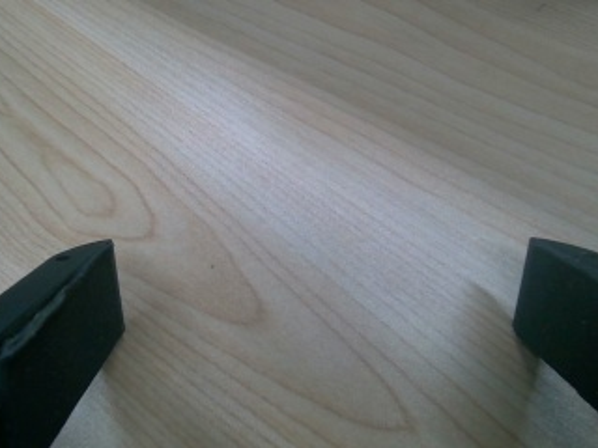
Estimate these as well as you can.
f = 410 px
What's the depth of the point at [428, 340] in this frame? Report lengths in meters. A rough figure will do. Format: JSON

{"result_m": 0.12}

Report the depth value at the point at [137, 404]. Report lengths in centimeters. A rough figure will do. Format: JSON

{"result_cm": 11}

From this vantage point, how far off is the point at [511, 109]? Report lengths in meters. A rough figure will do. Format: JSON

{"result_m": 0.17}

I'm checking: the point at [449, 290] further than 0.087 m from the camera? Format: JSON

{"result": true}

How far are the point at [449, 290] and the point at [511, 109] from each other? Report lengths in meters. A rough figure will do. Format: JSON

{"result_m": 0.09}

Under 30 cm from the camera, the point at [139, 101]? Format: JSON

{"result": true}

